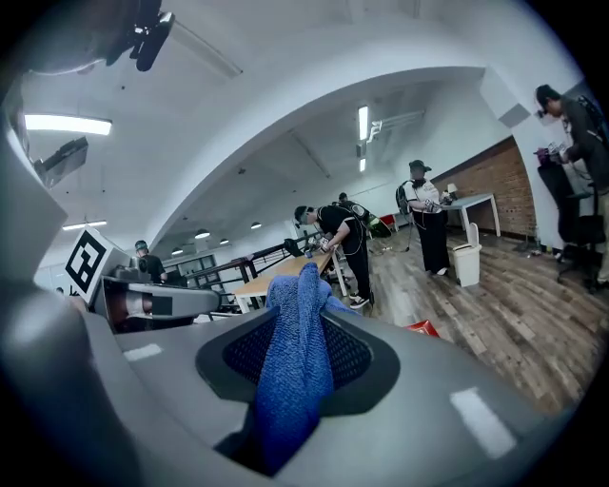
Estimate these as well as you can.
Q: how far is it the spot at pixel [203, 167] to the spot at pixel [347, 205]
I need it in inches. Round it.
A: Looks like 73 inches.
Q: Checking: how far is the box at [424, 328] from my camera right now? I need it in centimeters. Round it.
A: It's roughly 41 centimeters from the lens.
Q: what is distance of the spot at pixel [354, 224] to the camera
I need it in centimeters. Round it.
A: Its depth is about 153 centimeters.
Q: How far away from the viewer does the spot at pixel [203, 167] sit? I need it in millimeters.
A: The depth is 1502 millimeters.
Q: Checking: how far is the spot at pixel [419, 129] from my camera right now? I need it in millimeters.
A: Around 2344 millimeters.
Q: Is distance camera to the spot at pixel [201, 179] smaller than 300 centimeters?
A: Yes.
